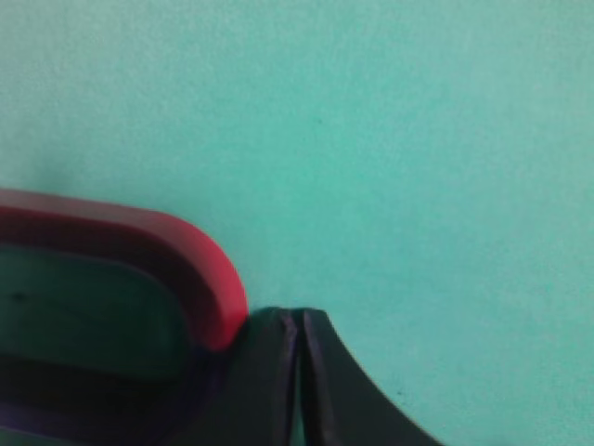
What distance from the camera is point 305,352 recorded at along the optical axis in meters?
0.093

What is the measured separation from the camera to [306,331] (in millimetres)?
99

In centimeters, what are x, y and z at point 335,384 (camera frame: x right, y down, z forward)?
(0.6, 3.1, 8.0)

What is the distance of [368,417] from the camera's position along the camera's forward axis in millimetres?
70

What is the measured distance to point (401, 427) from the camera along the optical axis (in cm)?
6.7

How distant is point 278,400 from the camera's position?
74mm

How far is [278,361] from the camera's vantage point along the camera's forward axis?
87mm

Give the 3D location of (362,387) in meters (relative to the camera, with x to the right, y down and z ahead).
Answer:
(0.011, 0.031, 0.079)

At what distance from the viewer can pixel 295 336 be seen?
0.321 ft

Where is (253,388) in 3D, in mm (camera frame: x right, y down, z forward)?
(-8, 31, 78)

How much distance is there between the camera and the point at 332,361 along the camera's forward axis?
8.7 cm

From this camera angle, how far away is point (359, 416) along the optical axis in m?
0.070
